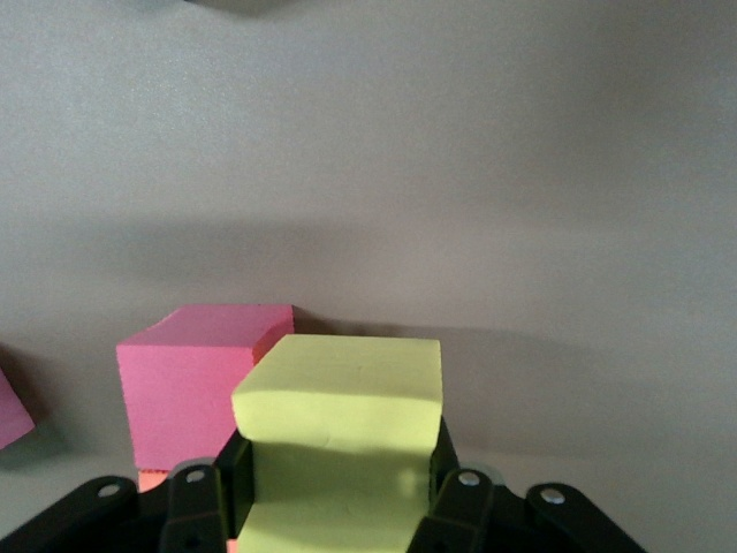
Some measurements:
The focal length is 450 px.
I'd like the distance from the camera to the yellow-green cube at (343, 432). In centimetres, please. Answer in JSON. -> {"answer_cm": 13.6}
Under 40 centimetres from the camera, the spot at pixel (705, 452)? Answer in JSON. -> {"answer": true}
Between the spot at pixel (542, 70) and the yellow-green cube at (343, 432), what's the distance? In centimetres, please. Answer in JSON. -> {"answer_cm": 17.5}
